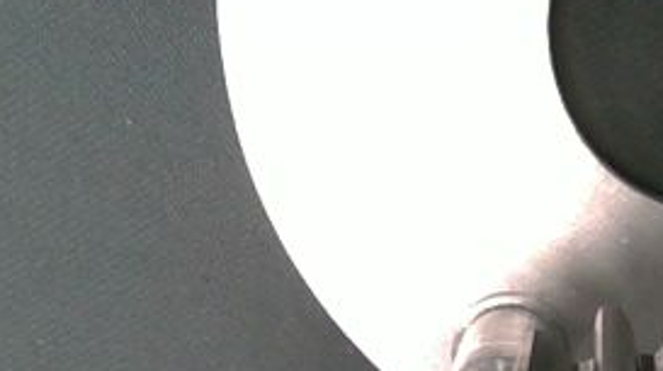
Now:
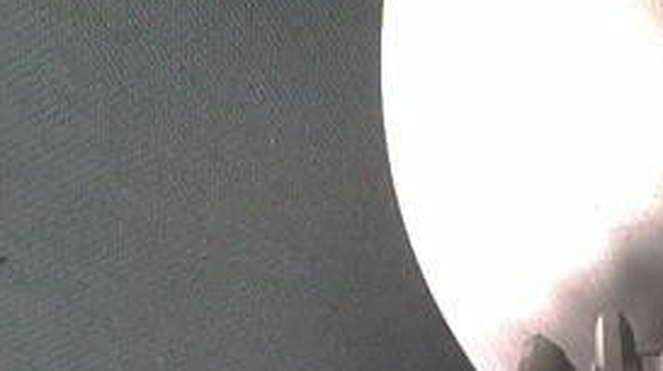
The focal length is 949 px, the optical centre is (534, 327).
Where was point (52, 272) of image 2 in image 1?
out of view
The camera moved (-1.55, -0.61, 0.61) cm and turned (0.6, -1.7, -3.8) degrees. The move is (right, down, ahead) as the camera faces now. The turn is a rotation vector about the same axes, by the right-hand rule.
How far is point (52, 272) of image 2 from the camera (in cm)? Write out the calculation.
Match in image 1: out of view, so can't triangulate
Depth ≈ 13.6 cm
